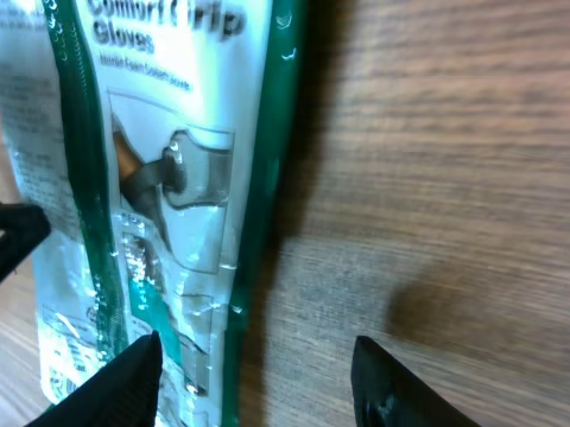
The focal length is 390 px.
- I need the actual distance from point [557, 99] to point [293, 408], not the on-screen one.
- 116 mm
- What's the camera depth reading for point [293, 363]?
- 124 mm
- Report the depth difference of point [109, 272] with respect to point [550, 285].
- 57 mm
